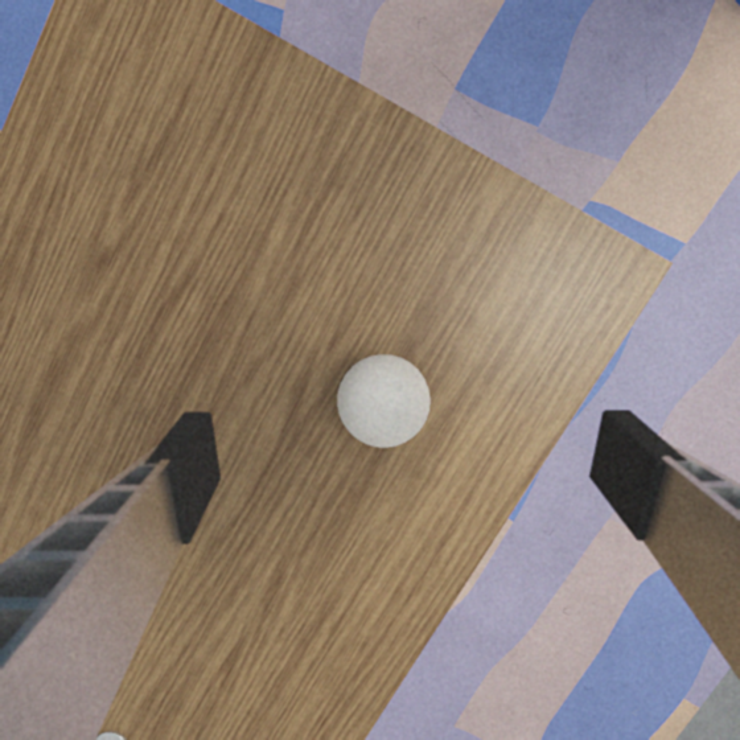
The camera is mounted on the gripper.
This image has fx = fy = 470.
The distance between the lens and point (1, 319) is twenty-four centimetres.
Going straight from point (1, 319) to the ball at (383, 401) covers twenty-one centimetres.
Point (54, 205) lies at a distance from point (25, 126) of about four centimetres.
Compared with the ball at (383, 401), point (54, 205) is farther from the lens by four centimetres.
